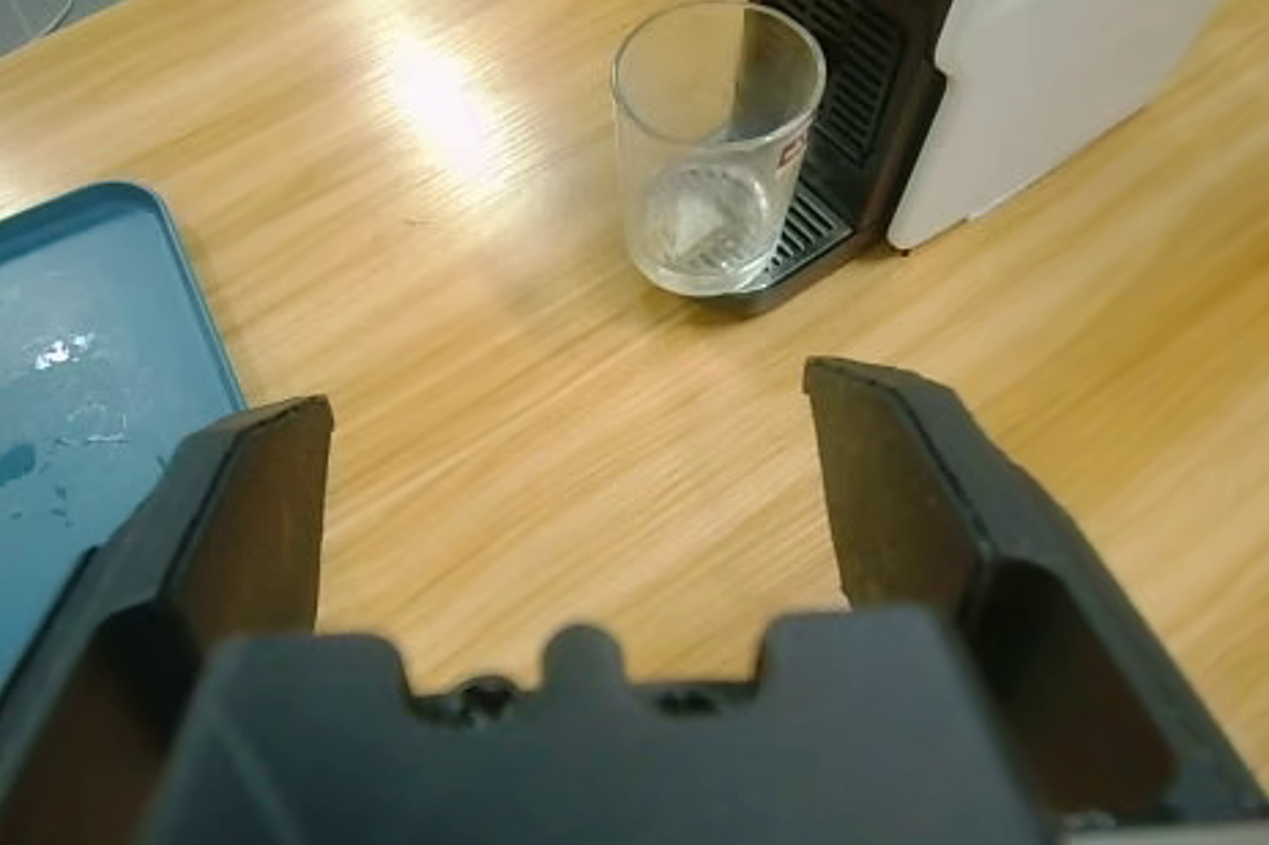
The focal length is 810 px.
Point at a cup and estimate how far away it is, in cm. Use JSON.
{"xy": [720, 80], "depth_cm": 31.8}
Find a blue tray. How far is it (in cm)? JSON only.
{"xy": [20, 376], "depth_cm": 37.1}
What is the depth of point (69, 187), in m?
0.421
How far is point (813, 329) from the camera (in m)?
0.358
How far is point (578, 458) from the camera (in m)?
0.338
